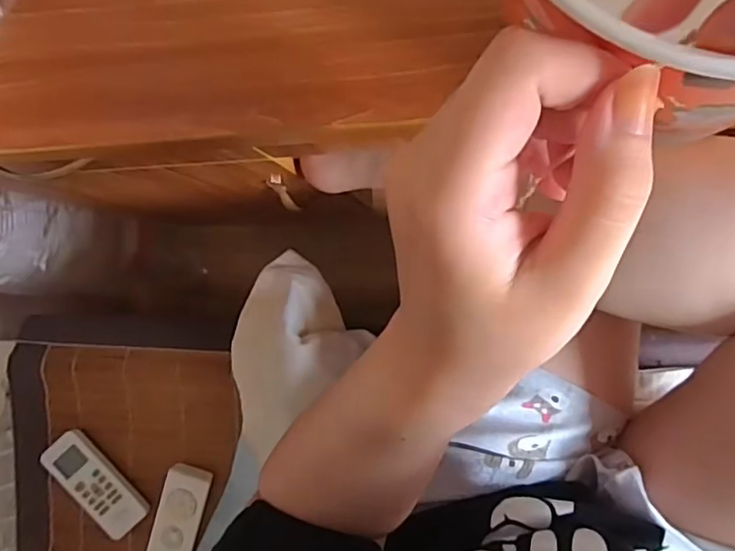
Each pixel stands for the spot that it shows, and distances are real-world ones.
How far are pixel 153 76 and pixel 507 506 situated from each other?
0.346 meters

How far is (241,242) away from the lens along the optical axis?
1109 millimetres

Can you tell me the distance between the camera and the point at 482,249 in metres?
0.164

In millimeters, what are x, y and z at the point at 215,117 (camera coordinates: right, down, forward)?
(-76, -78, 301)

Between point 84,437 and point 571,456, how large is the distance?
1.712ft

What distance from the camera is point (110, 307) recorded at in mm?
995

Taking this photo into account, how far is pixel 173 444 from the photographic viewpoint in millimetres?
647

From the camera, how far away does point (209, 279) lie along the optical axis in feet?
3.633

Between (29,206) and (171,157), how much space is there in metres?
0.363

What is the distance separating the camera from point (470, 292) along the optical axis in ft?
0.564

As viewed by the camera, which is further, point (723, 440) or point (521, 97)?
point (723, 440)

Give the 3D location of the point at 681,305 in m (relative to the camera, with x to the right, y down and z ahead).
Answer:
(0.207, 0.020, 0.373)

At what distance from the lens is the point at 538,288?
16.9 centimetres

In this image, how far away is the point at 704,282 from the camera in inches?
14.25

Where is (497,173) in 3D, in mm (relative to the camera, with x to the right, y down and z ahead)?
(35, -27, 157)

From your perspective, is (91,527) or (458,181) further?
(91,527)

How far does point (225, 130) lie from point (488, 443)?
11.36 inches

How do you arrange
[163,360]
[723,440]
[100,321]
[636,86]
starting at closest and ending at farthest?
[636,86], [723,440], [163,360], [100,321]

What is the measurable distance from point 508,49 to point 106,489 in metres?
0.663

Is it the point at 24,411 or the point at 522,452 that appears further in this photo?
the point at 24,411

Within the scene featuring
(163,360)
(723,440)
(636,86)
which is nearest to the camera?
(636,86)

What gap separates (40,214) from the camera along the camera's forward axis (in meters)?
0.754

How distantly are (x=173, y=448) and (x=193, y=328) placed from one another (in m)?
0.516
